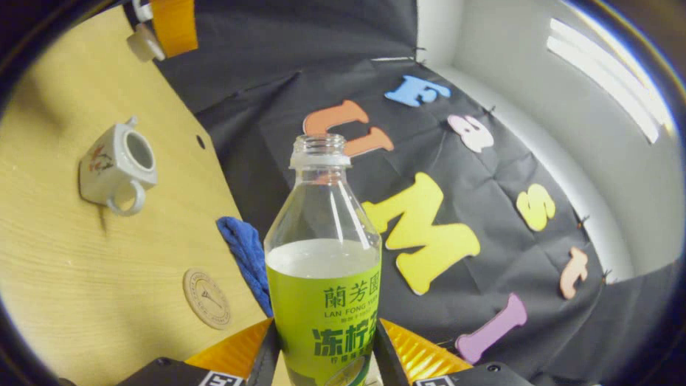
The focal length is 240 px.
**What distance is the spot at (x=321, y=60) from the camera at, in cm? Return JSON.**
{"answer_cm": 113.3}

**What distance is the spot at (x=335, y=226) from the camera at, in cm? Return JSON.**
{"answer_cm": 10.5}

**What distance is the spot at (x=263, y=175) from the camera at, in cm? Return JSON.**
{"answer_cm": 79.8}

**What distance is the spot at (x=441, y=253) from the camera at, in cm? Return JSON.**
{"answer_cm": 68.9}

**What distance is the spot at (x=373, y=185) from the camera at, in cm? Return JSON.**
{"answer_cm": 81.0}

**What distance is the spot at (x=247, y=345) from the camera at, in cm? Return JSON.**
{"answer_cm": 8.9}

